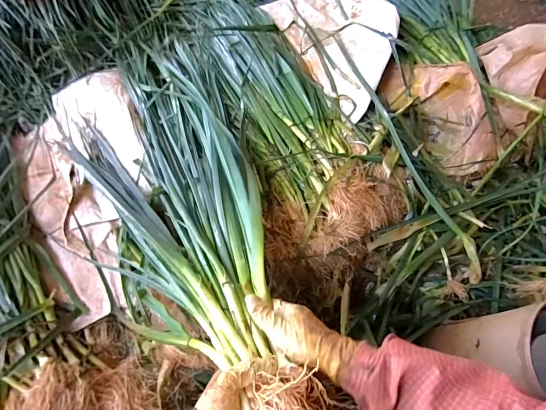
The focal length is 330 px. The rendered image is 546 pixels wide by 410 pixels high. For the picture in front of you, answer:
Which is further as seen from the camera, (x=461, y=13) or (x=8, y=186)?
(x=461, y=13)

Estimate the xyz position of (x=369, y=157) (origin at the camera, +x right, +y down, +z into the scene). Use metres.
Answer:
(0.188, -0.092, 0.639)

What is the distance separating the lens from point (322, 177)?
63.7 cm

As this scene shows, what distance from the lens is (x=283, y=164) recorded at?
0.642 metres

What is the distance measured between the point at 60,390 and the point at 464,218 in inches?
29.82

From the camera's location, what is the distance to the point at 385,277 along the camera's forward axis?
2.247ft

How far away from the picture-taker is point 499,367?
43.0cm

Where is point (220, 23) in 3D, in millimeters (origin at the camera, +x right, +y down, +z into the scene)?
(-130, -455, 840)

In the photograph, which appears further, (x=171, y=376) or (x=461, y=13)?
(x=461, y=13)

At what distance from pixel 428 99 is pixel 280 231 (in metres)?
0.407

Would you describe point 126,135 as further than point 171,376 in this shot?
Yes

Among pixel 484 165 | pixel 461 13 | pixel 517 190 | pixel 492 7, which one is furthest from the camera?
pixel 492 7

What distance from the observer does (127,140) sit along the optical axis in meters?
0.723

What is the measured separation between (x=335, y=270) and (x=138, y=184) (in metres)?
0.413

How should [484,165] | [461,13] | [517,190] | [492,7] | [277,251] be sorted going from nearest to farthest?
1. [277,251]
2. [484,165]
3. [517,190]
4. [461,13]
5. [492,7]

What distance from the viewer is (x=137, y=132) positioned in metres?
0.727

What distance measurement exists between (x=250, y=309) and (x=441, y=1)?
947 mm

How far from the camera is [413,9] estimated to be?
90.2cm

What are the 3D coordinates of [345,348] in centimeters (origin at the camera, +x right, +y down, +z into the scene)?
(7.7, 15.1, 35.3)

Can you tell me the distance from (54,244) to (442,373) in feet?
2.275

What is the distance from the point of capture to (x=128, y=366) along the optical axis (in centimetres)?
60.1

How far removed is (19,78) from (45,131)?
9.30 inches

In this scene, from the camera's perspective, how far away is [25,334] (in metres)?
0.564
